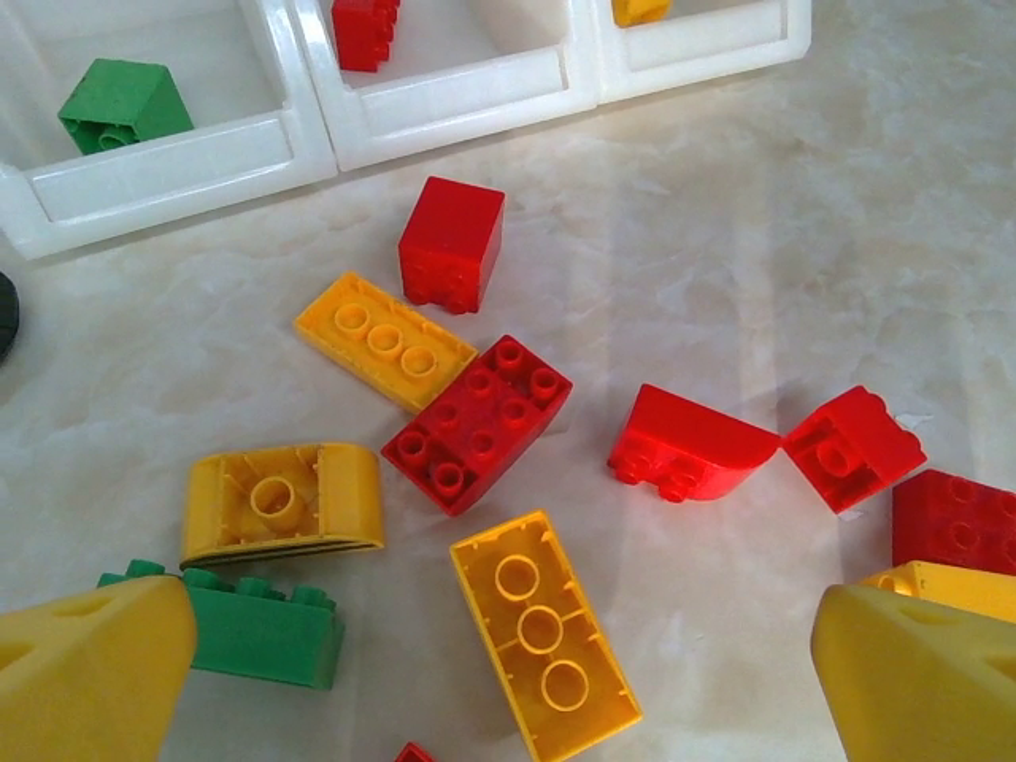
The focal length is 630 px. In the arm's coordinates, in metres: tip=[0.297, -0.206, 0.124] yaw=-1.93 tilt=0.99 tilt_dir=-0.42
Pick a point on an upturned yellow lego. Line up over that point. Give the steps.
Upturned yellow lego: at (543, 632)
Where the gripper would land: (468, 685)
Error right in the image ≈ 0.020 m
Error up in the image ≈ 0.013 m
Image right, in the arm's axes = (cos(yaw), sin(yaw)) = (cos(-1.93), sin(-1.93)) = (-0.352, -0.936)
Image up, in the arm's axes = (-sin(yaw), cos(yaw)) = (0.936, -0.352)
Move = error right · image right + error up · image up = 0.020 · (-0.352, -0.936) + 0.013 · (0.936, -0.352) = (0.005, -0.023) m
Target = tip + move = (0.297, -0.206) + (0.005, -0.023) = (0.302, -0.229) m
Length of the move = √(0.005² + (-0.023)²) = 0.024 m
Lined up to begin with (within 0.02 m)? 0.024 ≥ 0.02, so no
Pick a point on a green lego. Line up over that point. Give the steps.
Green lego: at (261, 629)
Where the gripper would land: (468, 685)
Error right in the image ≈ -0.057 m
Error up in the image ≈ 0.011 m
Image right, in the arm's axes = (cos(yaw), sin(yaw)) = (cos(-1.93), sin(-1.93)) = (-0.352, -0.936)
Image up, in the arm's axes = (-sin(yaw), cos(yaw)) = (0.936, -0.352)
Move = error right · image right + error up · image up = -0.057 · (-0.352, -0.936) + 0.011 · (0.936, -0.352) = (0.030, 0.049) m
Target = tip + move = (0.297, -0.206) + (0.030, 0.049) = (0.327, -0.157) m
Length of the move = √(0.030² + 0.049²) = 0.057 m
Lined up to begin with (within 0.02 m)? 0.057 ≥ 0.02, so no
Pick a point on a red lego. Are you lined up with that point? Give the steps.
Red lego: at (475, 421)
Where the gripper would land: (468, 685)
Error right in the image ≈ -0.001 m
Error up in the image ≈ 0.080 m
Image right, in the arm's axes = (cos(yaw), sin(yaw)) = (cos(-1.93), sin(-1.93)) = (-0.352, -0.936)
Image up, in the arm's axes = (-sin(yaw), cos(yaw)) = (0.936, -0.352)
Move = error right · image right + error up · image up = -0.001 · (-0.352, -0.936) + 0.080 · (0.936, -0.352) = (0.075, -0.027) m
Target = tip + move = (0.297, -0.206) + (0.075, -0.027) = (0.372, -0.233) m
Length of the move = √(0.075² + (-0.027)²) = 0.080 m
Lined up (within 0.02 m)? 0.080 ≥ 0.02, so no
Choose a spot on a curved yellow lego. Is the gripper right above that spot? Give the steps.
Curved yellow lego: at (283, 507)
Where the gripper would land: (468, 685)
Error right in the image ≈ -0.063 m
Error up in the image ≈ 0.051 m
Image right, in the arm's axes = (cos(yaw), sin(yaw)) = (cos(-1.93), sin(-1.93)) = (-0.352, -0.936)
Image up, in the arm's axes = (-sin(yaw), cos(yaw)) = (0.936, -0.352)
Move = error right · image right + error up · image up = -0.063 · (-0.352, -0.936) + 0.051 · (0.936, -0.352) = (0.070, 0.041) m
Target = tip + move = (0.297, -0.206) + (0.070, 0.041) = (0.367, -0.165) m
Length of the move = √(0.070² + 0.041²) = 0.081 m
Lined up (within 0.02 m)? 0.081 ≥ 0.02, so no
